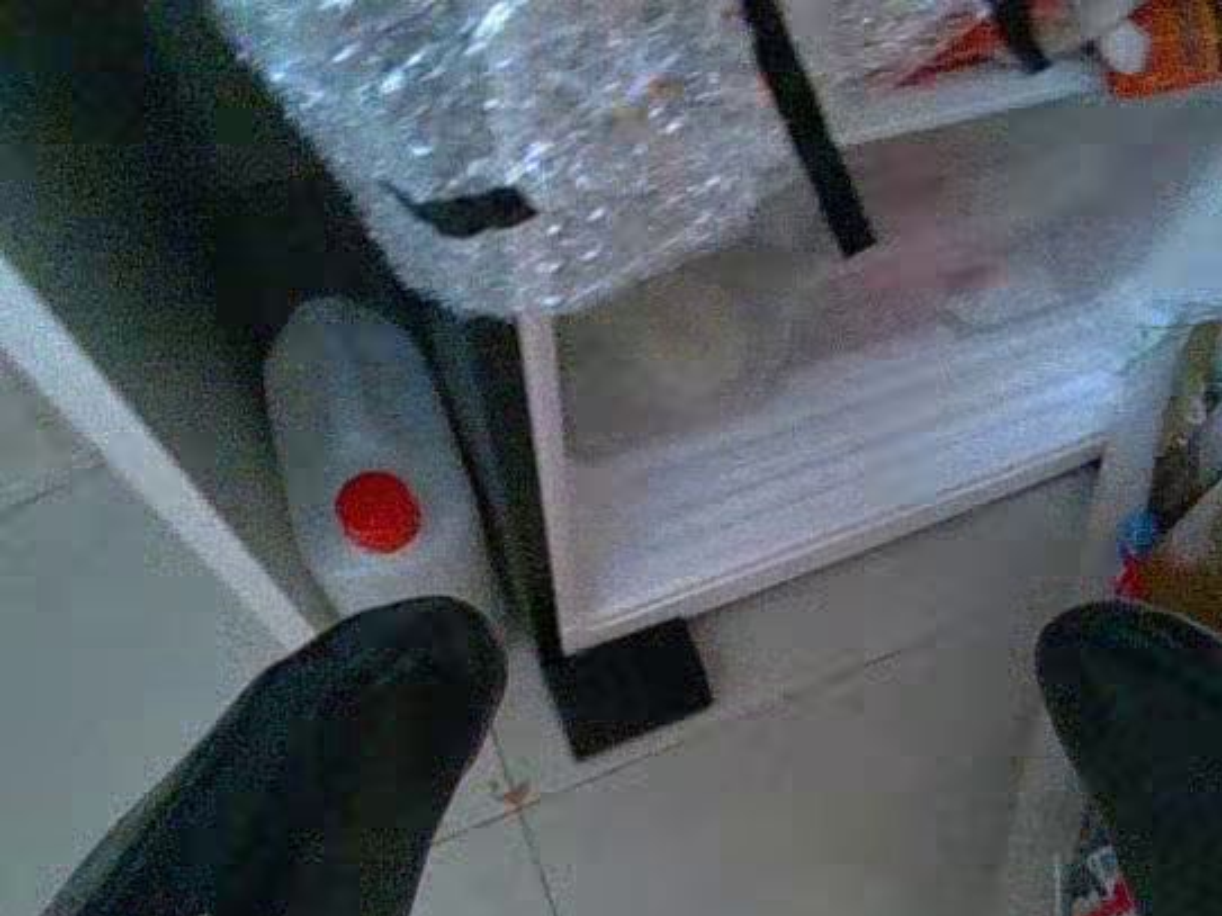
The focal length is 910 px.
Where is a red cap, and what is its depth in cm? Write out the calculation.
Pixel: (376, 485)
Endpoints: (358, 472), (398, 551)
Size in pixels = sqrt((398 - 358)**2 + (551 - 472)**2) = 89 px
Real size ~ 4.8 cm
Distance from the camera = focal length * real size / size in pixels = 910 * 4.8 / 89 = 49.1 cm
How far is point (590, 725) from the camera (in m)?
0.624
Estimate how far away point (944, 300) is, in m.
0.680
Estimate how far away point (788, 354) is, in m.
0.655
